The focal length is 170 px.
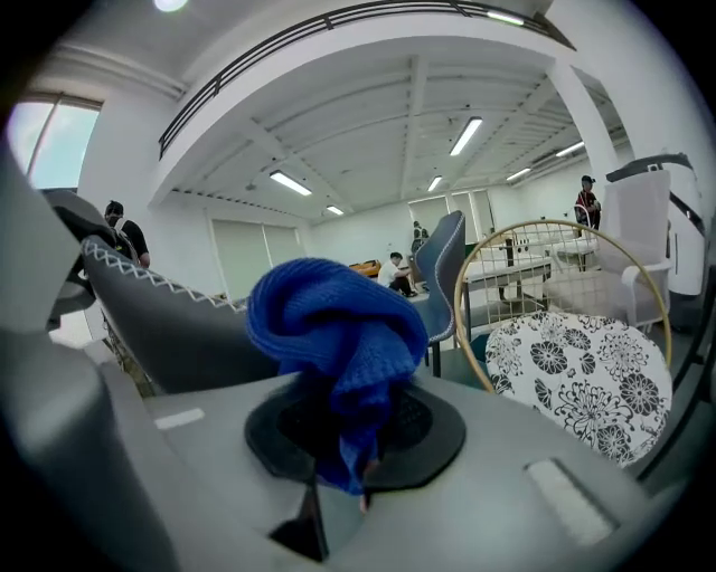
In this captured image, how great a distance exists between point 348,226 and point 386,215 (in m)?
1.289

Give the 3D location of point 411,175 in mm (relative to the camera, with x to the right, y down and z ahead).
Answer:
(1338, -2850, 4084)

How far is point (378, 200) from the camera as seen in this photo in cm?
493.4

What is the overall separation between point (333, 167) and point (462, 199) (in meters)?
4.276

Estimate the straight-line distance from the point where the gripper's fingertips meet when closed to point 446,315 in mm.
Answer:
495

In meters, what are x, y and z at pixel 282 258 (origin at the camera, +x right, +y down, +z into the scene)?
(-2.419, -0.654, 4.819)

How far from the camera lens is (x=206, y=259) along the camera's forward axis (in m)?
2.415

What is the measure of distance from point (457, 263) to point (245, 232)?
4513mm

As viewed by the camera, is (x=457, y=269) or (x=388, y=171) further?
(x=388, y=171)

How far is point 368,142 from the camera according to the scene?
7.835ft

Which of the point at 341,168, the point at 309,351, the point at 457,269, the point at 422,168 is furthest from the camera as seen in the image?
the point at 422,168

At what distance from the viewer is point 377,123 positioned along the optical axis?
187.3 centimetres

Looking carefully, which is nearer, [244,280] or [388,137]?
[388,137]

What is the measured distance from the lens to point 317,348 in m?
0.074

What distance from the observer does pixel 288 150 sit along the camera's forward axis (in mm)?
2041

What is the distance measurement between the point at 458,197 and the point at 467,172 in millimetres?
1079

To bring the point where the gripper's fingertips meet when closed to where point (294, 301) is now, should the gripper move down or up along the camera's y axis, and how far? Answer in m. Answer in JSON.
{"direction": "up", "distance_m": 0.043}

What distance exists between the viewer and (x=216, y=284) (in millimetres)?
2552

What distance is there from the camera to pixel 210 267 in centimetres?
249.1

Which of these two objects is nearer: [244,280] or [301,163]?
[301,163]

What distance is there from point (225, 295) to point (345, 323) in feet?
12.152

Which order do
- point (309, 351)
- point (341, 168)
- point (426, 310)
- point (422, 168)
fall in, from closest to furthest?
point (309, 351) → point (426, 310) → point (341, 168) → point (422, 168)

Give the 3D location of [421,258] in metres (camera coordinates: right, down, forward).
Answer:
(0.288, -0.105, 0.793)

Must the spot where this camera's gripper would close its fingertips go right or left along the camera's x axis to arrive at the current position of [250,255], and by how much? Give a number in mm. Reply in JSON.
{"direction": "left", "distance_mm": 2699}

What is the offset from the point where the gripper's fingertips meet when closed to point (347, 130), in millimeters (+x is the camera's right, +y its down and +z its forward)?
(-205, -2217, 1842)

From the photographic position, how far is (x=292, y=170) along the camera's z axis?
2654 millimetres

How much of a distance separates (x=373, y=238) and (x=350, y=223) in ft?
2.935
